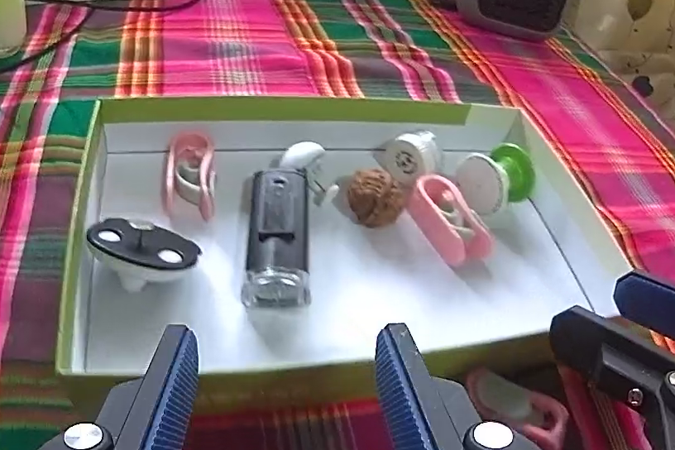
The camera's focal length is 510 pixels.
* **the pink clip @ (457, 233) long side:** 1.9 inches
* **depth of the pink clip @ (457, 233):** 9.2 inches
